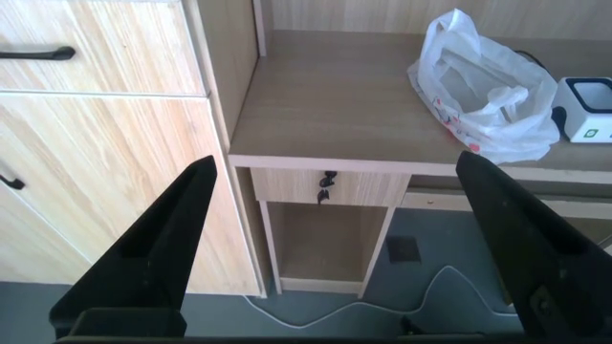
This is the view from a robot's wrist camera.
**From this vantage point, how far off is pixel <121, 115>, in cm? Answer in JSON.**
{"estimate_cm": 44.1}

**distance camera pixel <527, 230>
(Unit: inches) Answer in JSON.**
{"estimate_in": 3.4}

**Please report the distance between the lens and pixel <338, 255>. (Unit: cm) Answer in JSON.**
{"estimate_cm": 95.8}

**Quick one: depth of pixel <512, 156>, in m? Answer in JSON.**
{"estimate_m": 0.474}

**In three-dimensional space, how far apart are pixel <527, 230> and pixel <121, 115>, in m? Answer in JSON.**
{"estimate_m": 0.489}

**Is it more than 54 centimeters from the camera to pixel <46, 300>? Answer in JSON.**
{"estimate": true}

